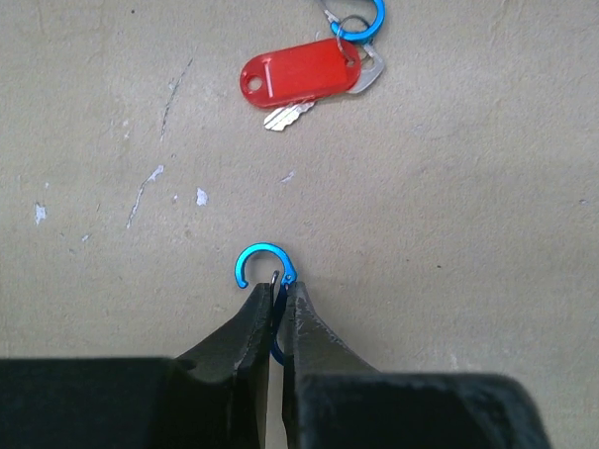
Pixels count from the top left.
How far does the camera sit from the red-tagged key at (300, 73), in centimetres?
15.2 cm
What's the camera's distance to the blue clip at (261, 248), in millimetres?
154 mm
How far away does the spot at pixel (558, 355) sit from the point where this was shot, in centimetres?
15.1 cm
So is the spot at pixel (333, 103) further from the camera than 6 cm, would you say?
Yes
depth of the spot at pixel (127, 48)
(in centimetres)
16.2 cm
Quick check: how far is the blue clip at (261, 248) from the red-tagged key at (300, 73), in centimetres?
7.1 cm
